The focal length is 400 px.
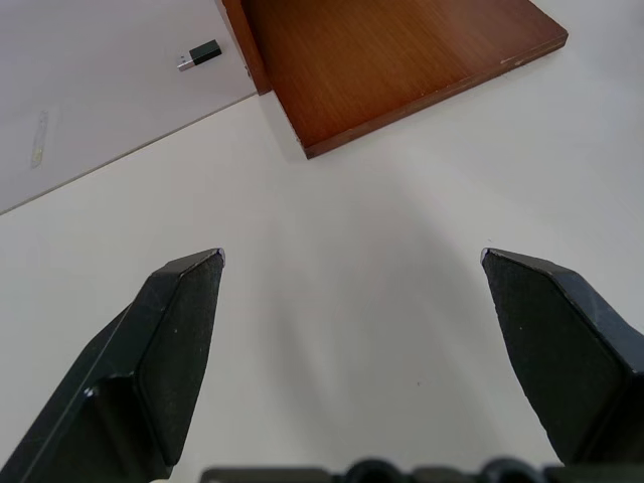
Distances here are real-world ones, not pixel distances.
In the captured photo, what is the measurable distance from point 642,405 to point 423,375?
0.311ft

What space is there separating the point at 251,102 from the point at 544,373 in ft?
0.770

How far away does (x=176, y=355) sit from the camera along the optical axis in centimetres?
7.0

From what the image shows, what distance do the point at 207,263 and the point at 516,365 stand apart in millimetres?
74

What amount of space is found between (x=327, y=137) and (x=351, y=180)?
0.092 ft

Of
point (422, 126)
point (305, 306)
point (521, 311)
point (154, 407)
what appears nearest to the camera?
point (154, 407)

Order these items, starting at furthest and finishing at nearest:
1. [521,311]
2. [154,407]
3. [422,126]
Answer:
1. [422,126]
2. [521,311]
3. [154,407]

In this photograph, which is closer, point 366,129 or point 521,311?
point 521,311

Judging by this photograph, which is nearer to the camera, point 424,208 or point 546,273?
point 546,273

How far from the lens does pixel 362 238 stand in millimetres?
192

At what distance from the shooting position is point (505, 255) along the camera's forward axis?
9.4 centimetres

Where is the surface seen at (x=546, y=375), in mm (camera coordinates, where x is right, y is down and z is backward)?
(43, 26, -76)

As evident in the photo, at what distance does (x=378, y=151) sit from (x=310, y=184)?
42 mm

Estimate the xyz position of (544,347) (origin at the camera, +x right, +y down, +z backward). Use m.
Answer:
(0.043, 0.020, -0.076)

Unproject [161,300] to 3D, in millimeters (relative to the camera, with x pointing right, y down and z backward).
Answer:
(-28, 10, -69)

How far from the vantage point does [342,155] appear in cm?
22.3

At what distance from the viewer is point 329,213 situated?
0.204 m

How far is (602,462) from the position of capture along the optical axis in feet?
0.211

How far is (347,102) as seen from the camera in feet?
0.745

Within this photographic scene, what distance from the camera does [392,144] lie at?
0.218 metres

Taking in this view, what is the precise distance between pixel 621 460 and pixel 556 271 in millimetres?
32

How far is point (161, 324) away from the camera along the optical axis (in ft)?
0.214

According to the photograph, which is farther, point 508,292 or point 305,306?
point 305,306
